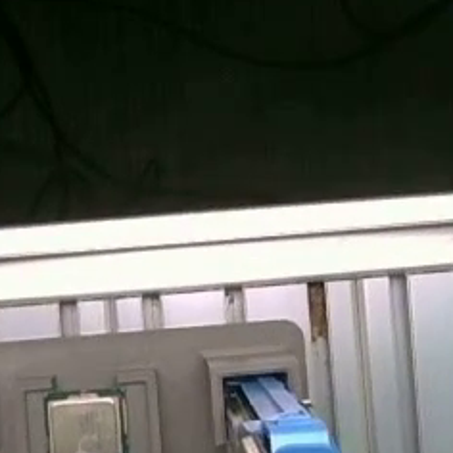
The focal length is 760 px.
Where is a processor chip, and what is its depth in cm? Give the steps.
Pixel: (85, 423)
Endpoints: (49, 434), (125, 430)
Apparent size = sqrt((125 - 49)^2 + (434 - 430)^2) = 76 px
Actual size: about 3.5 cm
Distance = focal length * actual size / apparent size = 760 * 3.5 / 76 = 35.0 cm
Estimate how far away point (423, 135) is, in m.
1.21
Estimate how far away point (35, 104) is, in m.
1.19
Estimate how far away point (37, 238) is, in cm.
36.2
